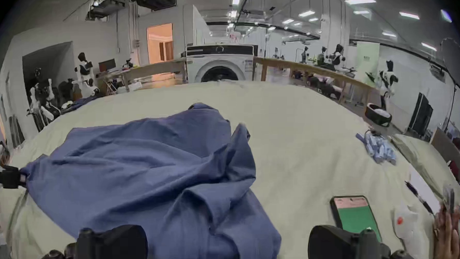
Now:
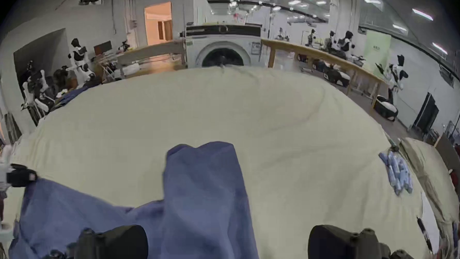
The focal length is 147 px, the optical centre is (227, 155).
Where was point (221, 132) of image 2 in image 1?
hidden
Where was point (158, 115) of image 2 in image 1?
[164, 112]
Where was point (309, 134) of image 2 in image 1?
[286, 120]
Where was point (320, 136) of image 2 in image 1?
[296, 122]
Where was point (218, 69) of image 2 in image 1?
[214, 83]
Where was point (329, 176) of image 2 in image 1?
[302, 144]
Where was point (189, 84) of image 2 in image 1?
[189, 93]
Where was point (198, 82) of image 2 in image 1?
[197, 91]
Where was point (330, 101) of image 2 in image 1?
[312, 102]
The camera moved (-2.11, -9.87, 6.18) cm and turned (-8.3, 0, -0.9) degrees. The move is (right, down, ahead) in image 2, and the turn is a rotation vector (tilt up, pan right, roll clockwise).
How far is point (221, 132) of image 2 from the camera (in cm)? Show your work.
In image 1: hidden, so can't triangulate
Depth ≈ 28.7 cm
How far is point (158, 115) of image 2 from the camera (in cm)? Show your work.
In image 1: (164, 112)
Lens distortion: too large to triangulate
Depth ≈ 33.6 cm
